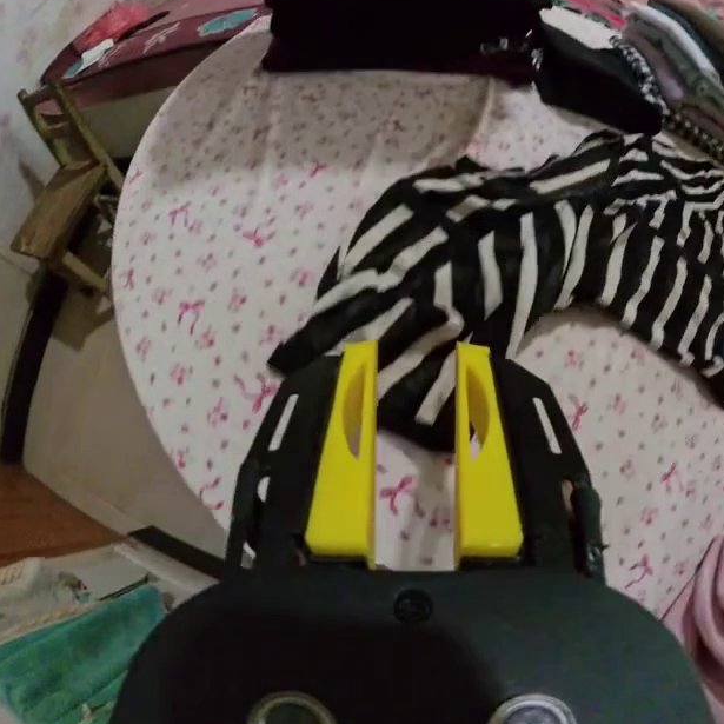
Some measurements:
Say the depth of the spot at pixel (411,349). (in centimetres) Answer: Roughly 24.3 cm.
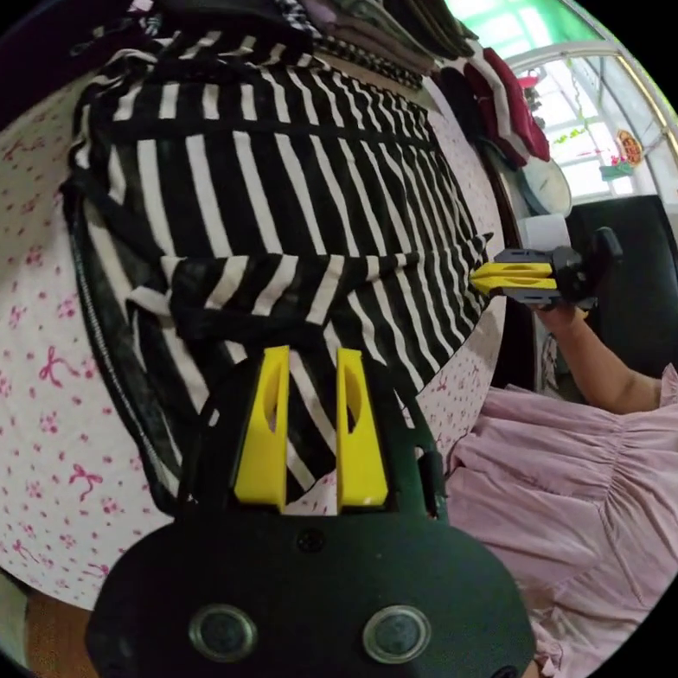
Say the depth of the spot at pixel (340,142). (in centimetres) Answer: Roughly 23.1 cm.
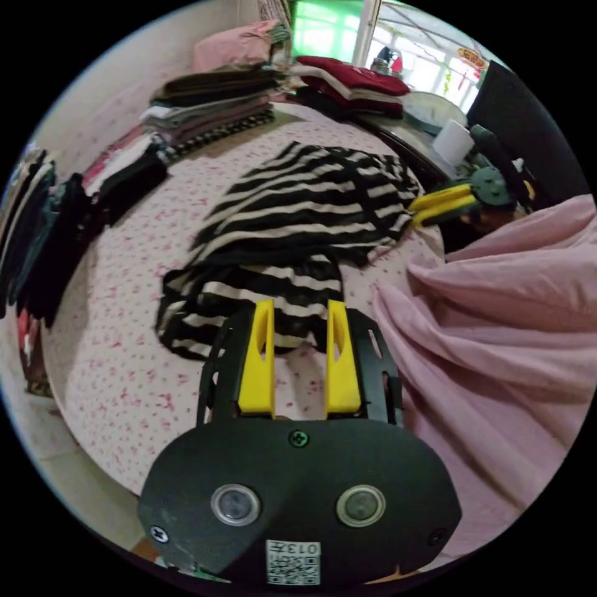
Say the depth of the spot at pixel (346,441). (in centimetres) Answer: Roughly 4.4 cm.
